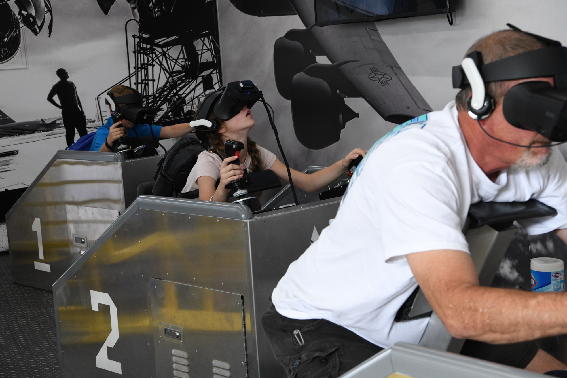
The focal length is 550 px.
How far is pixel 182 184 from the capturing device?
2.73m

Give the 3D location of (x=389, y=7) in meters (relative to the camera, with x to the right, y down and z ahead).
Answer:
(0.62, -1.07, 3.22)

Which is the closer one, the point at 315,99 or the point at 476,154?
the point at 476,154

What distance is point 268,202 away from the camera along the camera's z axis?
9.80 ft

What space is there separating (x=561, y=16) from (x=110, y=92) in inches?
107

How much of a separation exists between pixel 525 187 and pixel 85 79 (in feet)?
15.3

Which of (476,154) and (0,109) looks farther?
(0,109)

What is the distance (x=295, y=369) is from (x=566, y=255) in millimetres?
1883

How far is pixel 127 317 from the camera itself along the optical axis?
2.25 metres

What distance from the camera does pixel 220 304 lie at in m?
1.92

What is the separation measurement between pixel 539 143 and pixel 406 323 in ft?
1.51

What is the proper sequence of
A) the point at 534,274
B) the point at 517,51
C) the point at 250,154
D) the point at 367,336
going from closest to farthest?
the point at 517,51
the point at 367,336
the point at 534,274
the point at 250,154

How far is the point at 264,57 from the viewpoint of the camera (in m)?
4.68

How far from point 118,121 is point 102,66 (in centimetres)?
179

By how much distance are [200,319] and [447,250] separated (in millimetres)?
1276

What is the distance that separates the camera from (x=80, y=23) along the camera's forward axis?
5020mm

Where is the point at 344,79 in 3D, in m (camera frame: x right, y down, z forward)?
(0.43, -0.77, 3.85)

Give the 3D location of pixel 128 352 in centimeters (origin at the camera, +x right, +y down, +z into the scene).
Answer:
(-64, 68, 227)

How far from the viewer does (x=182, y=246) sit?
6.55ft

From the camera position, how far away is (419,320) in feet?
3.79

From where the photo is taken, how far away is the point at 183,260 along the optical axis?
200cm

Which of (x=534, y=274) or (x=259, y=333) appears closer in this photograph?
(x=259, y=333)

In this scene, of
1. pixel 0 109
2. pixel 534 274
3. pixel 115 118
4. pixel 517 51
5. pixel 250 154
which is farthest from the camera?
pixel 0 109
